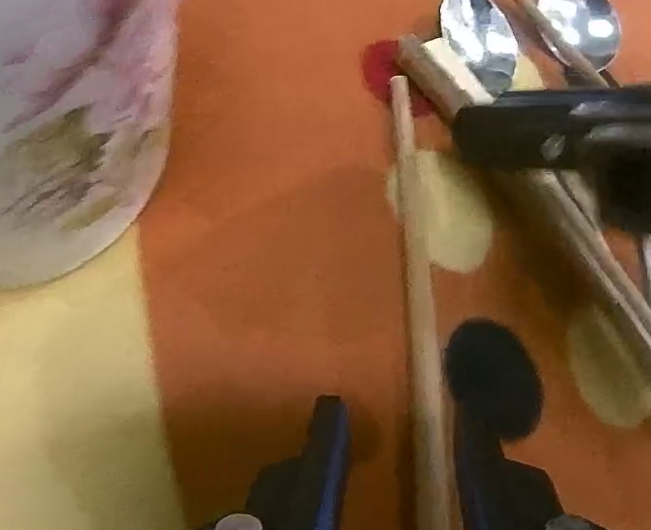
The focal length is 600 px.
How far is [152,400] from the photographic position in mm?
143

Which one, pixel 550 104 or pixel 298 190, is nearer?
pixel 550 104

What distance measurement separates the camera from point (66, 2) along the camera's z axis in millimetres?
76

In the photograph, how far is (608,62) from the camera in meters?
0.211

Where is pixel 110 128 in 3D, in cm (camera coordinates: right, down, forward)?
(-4.5, -2.8, 11.6)

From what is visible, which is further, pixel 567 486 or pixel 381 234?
pixel 381 234

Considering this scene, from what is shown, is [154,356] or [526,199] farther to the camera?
[526,199]

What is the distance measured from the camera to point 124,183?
14.1 cm

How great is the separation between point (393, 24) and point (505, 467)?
168 millimetres

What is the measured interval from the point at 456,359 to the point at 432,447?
26 mm

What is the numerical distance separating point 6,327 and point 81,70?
85 millimetres

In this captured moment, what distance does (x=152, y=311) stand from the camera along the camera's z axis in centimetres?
15.2

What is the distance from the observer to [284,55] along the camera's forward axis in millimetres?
195

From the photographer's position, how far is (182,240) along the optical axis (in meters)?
0.162

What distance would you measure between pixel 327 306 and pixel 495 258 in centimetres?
5.2

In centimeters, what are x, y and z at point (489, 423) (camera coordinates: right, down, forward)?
(4.2, 4.2, 15.0)

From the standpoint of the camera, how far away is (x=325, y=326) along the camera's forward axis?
0.156 m

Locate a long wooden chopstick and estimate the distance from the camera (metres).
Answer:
(427, 311), 0.160 metres
